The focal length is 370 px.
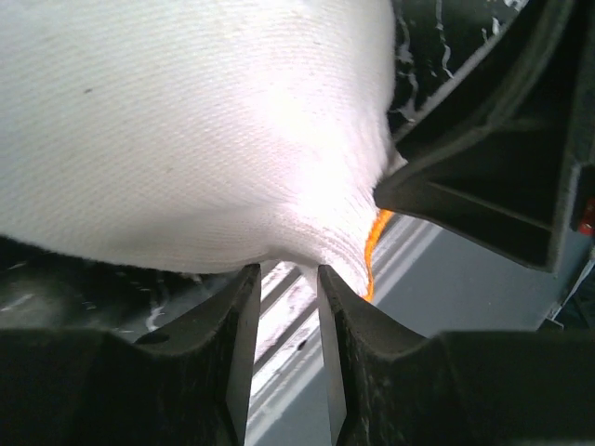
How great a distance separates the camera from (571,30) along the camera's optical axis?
8.6 cm

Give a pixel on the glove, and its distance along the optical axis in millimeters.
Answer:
[186,121], 105 millimeters

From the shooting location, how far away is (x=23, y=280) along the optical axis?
110mm

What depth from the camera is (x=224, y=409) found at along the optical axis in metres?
0.073

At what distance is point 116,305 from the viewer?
132 millimetres

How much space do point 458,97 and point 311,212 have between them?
78 millimetres

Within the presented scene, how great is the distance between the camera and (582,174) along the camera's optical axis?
111 millimetres

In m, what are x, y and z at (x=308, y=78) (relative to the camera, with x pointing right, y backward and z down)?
(0.006, -0.129, -0.052)

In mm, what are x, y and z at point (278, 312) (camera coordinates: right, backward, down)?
(-6, -189, 45)

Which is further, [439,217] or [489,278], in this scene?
[489,278]

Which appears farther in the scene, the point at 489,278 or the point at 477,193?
the point at 489,278

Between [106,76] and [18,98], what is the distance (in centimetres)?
2.1

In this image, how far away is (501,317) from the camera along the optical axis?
1.400ft

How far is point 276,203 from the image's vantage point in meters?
0.136

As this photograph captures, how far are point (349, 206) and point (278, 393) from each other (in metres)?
0.121

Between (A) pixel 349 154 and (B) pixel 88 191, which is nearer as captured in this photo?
(B) pixel 88 191

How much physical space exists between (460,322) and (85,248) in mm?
338

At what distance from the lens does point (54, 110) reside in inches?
3.42
